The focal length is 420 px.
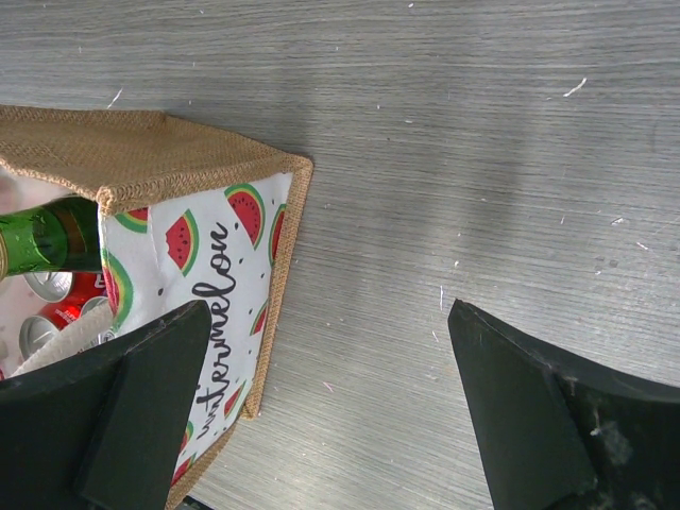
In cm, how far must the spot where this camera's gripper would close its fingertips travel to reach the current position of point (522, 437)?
7.5

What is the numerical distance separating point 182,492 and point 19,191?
0.717ft

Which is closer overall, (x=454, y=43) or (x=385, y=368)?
(x=454, y=43)

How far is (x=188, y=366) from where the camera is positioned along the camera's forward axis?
0.128 m

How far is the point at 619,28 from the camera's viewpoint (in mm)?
201

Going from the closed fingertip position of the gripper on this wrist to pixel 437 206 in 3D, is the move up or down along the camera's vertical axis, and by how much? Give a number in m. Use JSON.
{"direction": "up", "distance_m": 0.050}

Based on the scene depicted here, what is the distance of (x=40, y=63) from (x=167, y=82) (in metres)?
0.156

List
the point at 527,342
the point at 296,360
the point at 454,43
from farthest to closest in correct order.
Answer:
the point at 296,360
the point at 454,43
the point at 527,342

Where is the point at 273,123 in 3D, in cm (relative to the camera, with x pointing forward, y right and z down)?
(29.2, -4.2, -9.5)

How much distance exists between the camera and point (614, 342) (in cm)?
23.0

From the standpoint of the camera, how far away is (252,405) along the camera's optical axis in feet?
1.128

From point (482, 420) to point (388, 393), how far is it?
186 millimetres

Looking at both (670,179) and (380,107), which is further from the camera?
(380,107)

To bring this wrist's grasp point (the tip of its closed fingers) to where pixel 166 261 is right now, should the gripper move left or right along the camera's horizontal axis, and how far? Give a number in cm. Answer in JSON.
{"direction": "left", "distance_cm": 7.7}

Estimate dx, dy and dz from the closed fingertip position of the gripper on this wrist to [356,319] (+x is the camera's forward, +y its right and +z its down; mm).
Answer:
(147, 18, 24)

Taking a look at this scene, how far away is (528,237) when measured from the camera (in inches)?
9.37

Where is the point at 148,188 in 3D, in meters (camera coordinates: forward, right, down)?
(0.179, -0.080, -0.031)

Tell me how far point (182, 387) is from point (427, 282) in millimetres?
181

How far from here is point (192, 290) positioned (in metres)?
0.221

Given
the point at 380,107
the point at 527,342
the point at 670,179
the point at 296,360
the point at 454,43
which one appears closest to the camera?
the point at 527,342

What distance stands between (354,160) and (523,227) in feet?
0.365

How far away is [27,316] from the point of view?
265mm

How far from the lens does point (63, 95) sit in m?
0.376

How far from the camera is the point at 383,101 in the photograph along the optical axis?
0.843 feet

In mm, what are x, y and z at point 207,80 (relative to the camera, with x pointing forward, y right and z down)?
(308, -94, -133)

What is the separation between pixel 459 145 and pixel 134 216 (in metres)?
0.179
